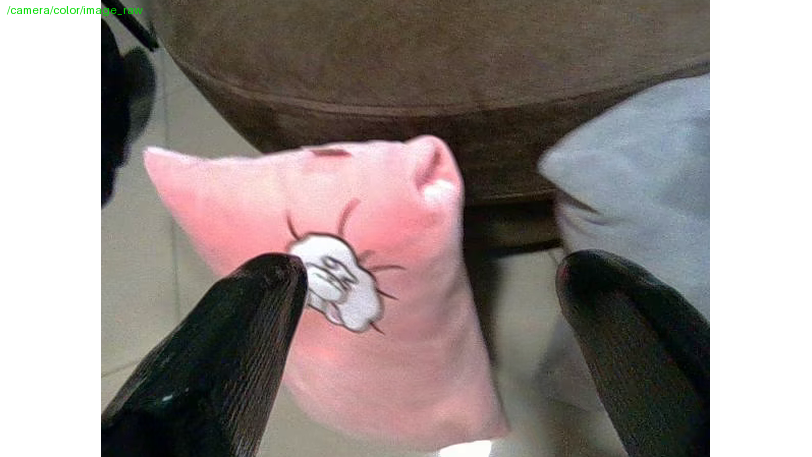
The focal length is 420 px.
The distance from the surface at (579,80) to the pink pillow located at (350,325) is 0.219 m.
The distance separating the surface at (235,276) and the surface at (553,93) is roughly 0.220 m.
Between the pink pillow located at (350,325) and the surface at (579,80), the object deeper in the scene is the pink pillow located at (350,325).
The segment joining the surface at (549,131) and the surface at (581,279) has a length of 0.188 m.
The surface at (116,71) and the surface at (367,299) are 0.972 m apart.
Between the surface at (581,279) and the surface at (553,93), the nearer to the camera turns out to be the surface at (581,279).
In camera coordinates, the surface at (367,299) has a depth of 0.286 m.
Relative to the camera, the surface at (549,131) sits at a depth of 0.260 m.
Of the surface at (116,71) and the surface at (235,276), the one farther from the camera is the surface at (116,71).
